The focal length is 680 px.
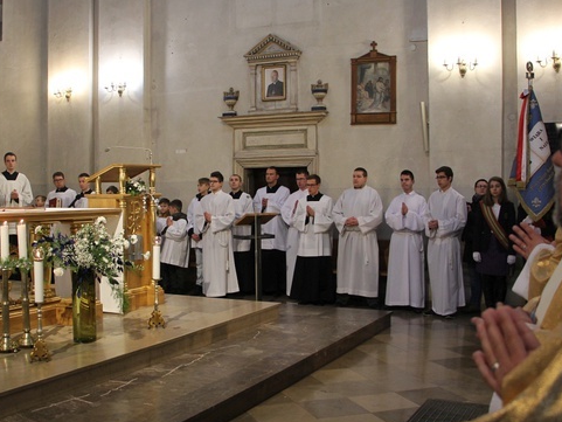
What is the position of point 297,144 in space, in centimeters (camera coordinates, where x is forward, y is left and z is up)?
(1182, -28, 115)

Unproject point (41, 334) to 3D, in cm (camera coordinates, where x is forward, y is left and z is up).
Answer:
(507, 182, -94)

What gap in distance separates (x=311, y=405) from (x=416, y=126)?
6.85 metres

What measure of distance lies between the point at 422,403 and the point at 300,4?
8351 millimetres

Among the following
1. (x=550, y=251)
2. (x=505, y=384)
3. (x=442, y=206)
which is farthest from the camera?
(x=442, y=206)

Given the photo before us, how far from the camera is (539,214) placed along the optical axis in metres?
7.50

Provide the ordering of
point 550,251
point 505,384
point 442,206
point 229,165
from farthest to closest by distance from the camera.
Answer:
1. point 229,165
2. point 442,206
3. point 550,251
4. point 505,384

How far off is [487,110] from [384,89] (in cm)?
178

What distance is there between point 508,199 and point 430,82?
2.14 meters

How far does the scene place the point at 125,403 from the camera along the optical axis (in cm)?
454

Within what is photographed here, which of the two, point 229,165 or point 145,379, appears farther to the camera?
point 229,165

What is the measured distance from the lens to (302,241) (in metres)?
9.94

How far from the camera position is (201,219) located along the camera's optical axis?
1046 centimetres

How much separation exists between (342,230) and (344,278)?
71cm

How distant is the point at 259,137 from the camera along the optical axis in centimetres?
1200

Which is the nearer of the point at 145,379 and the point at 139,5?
the point at 145,379

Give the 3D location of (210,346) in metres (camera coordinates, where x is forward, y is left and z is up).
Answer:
(6.40, 0.66, -1.28)

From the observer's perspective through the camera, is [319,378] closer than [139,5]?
Yes

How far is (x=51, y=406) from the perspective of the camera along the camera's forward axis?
4435 millimetres

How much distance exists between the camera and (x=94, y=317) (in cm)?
563

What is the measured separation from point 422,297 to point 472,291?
70 cm

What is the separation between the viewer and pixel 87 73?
12.6 metres

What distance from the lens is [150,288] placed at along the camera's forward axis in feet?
25.1
